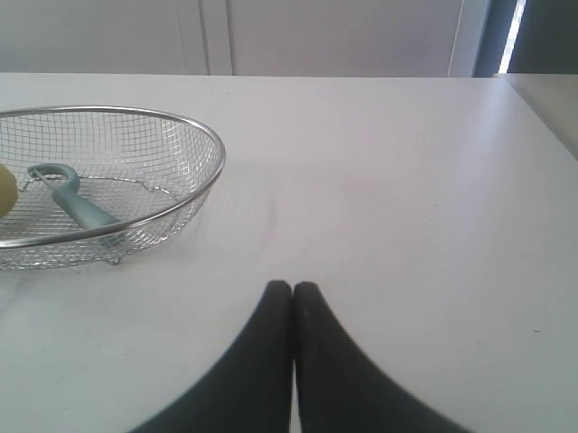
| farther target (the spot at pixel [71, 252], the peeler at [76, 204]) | peeler at [76, 204] |
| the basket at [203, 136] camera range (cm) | 41.0 |
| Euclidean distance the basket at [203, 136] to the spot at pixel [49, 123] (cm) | 17.4 |
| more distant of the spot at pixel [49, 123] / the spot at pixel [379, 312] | spot at pixel [49, 123] |
